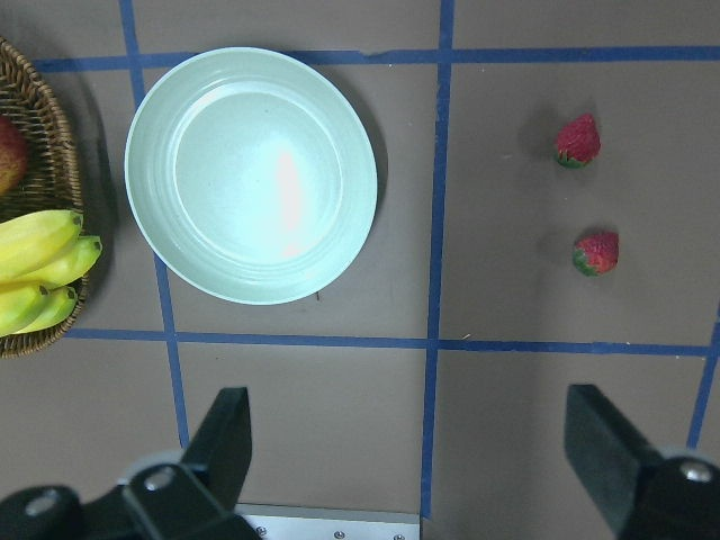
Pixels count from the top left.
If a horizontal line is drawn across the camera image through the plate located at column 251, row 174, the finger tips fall below it.
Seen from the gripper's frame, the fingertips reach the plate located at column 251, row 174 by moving 11.1 centimeters left, 5.8 centimeters up and 27.5 centimeters forward.
